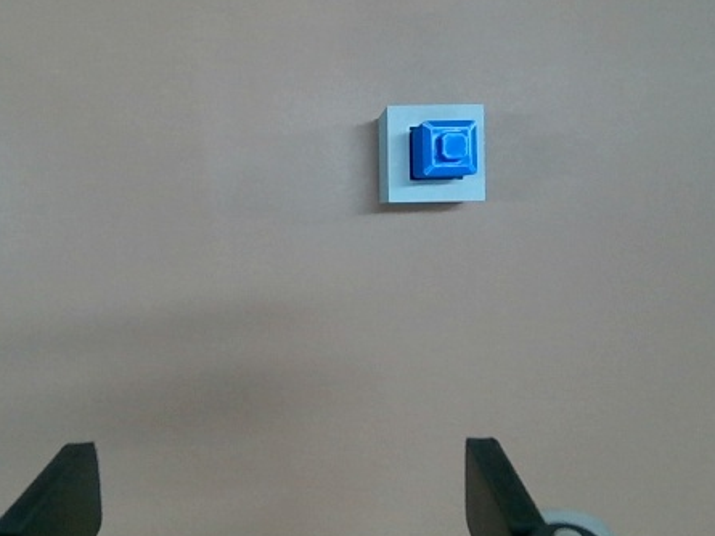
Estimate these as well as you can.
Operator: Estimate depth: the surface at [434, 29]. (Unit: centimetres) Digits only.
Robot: 64.0
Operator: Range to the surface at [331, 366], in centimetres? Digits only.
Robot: 66.7
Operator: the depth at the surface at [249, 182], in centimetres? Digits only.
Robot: 64.2
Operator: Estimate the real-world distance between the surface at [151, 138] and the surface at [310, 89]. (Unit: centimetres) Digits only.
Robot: 17.5
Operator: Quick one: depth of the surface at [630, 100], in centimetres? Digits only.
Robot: 66.2
